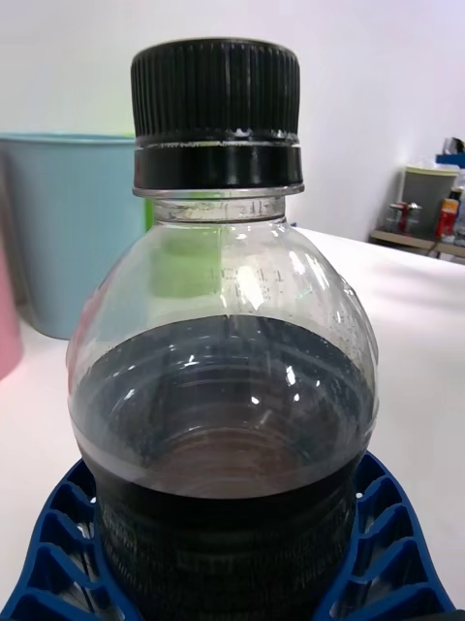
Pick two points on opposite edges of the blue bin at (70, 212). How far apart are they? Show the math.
Physical size ≈ 13.9 cm
Edge pixels: (18, 239), (143, 220)
Size in pixels = √((143 - 18)² + (239 - 220)²) = 126 px
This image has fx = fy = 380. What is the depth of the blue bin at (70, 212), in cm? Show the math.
Depth = focal length · physical size / size in pixels = 380 · 13.9 / 126 = 41.9 cm
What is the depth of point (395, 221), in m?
1.56
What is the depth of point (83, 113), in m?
0.53
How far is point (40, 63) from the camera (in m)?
0.46
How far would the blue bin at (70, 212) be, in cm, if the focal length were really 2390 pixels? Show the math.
Depth = focal length · physical size / size in pixels = 2390 · 13.9 / 126 = 263.7 cm
